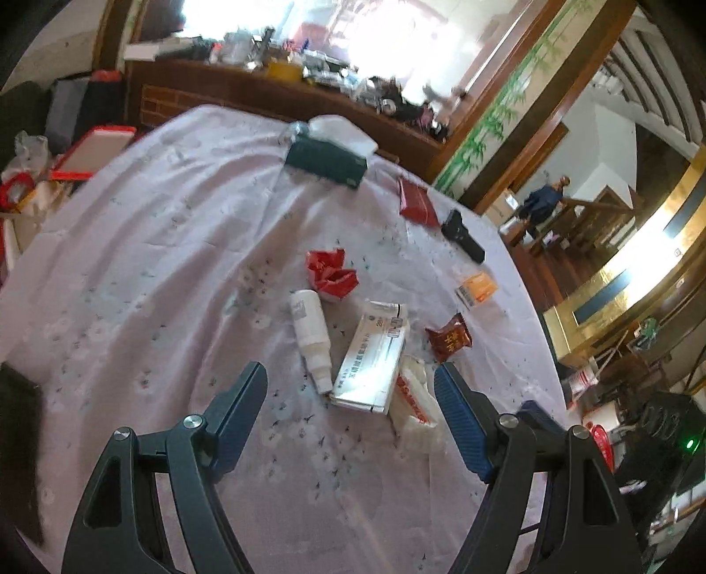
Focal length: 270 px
[request] I'd like to know which is nearer the camera: the red pouch seen at x=415, y=206 or the red wrapper seen at x=329, y=280.
[reply] the red wrapper
[request] Work out how far the red wrapper seen at x=329, y=280 is from the red pouch seen at x=415, y=206.
[reply] 323 mm
[request] narrower than 28 mm, the red wrapper seen at x=329, y=280?
[reply] no
